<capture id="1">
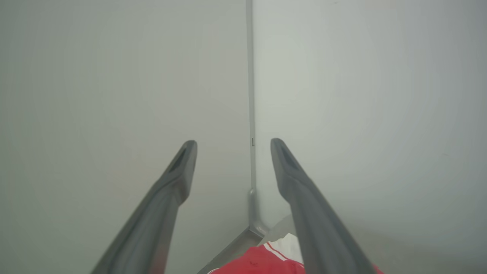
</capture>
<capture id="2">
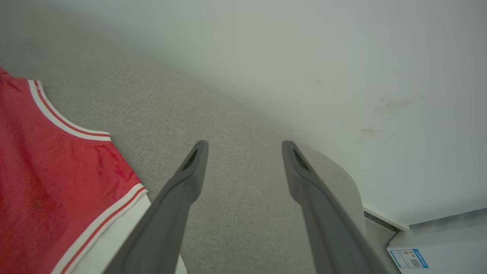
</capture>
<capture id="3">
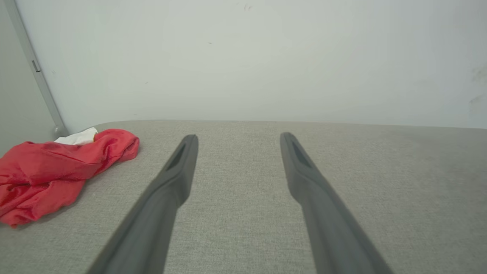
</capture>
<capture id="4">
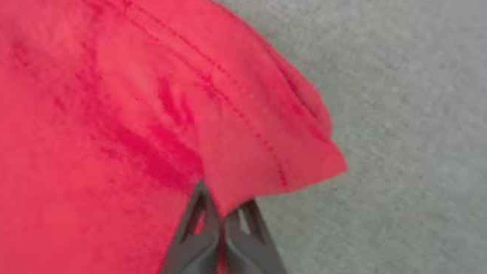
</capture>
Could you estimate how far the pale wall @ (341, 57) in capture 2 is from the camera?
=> 16.2 inches
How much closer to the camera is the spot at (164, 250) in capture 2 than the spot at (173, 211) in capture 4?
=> 3.0 inches
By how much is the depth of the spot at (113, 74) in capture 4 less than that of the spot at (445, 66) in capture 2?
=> 8.8 inches
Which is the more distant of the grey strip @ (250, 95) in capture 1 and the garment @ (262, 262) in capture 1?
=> the grey strip
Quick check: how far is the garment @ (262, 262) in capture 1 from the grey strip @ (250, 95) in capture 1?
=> 22.2 inches
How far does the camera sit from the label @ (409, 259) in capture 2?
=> 28.5 inches
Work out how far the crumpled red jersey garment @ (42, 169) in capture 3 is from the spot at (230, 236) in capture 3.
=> 9.7 inches
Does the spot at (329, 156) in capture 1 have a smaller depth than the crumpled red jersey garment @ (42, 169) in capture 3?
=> no
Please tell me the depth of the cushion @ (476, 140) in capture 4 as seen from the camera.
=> 6.2 inches
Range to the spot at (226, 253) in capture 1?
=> 28.5 inches
